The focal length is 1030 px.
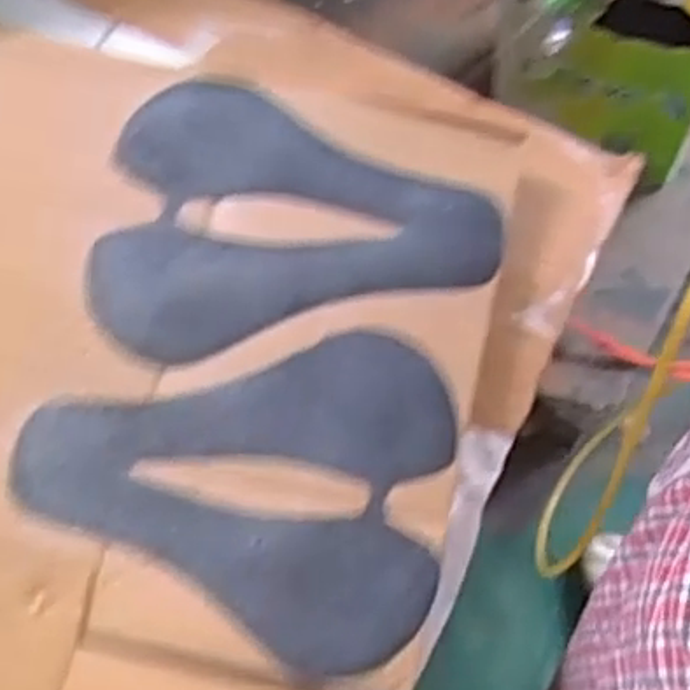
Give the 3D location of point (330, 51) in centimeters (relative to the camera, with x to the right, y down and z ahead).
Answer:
(-1.0, -20.5, 71.9)

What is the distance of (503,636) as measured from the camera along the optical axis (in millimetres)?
1239

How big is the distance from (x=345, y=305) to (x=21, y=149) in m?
0.242

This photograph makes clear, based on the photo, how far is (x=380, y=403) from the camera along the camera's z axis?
0.611 meters

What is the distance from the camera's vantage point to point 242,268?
2.098 feet

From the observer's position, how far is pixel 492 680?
122.8 centimetres

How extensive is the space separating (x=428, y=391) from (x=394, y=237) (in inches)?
3.97

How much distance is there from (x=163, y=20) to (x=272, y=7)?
7.8cm

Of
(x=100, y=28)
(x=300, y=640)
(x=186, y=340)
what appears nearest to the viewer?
(x=300, y=640)

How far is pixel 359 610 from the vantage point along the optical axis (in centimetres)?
57.4

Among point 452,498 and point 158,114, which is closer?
point 452,498

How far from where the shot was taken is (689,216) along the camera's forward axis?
4.189 feet

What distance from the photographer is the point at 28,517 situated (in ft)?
1.993

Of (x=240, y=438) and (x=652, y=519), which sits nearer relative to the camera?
(x=652, y=519)

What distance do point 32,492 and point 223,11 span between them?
35.5 cm

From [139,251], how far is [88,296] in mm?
43

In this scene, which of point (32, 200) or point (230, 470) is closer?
point (230, 470)

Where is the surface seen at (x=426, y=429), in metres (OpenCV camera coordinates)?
(0.048, 0.049, 0.600)

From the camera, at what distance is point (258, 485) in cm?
60.4

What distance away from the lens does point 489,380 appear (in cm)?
63.3

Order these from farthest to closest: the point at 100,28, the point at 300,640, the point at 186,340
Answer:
the point at 100,28
the point at 186,340
the point at 300,640

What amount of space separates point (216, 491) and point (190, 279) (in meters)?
0.129

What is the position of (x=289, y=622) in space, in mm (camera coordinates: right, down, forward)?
(-29, 152, 576)
